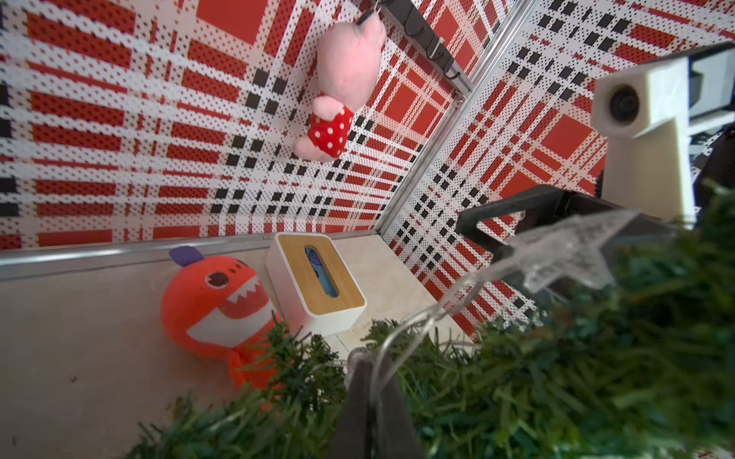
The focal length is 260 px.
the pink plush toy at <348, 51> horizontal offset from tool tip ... 0.028 m to the left
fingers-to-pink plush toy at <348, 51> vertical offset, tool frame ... 0.125 m up
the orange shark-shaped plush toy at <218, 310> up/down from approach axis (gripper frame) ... 0.115 m down
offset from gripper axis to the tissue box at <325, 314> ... 0.069 m to the left and 0.200 m down
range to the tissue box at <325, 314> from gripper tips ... 0.314 m
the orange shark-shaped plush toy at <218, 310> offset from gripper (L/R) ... 0.167 m to the left
